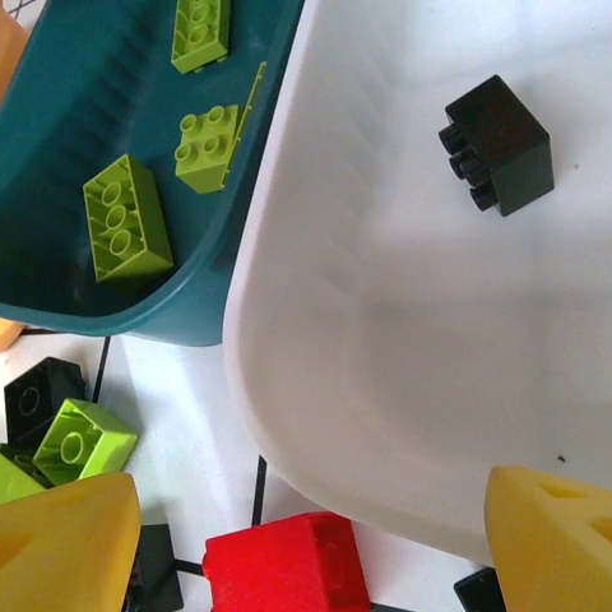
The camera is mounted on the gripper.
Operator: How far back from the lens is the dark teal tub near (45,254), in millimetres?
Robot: Looks like 261 mm.
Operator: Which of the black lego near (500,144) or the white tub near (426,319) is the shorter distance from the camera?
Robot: Closer: the black lego
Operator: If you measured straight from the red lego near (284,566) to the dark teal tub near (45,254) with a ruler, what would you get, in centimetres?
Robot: About 20.1 cm, straight-line.
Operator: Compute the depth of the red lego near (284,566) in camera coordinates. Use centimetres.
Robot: That's 14.7 cm.
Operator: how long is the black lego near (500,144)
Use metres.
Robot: Probably 0.042 m.
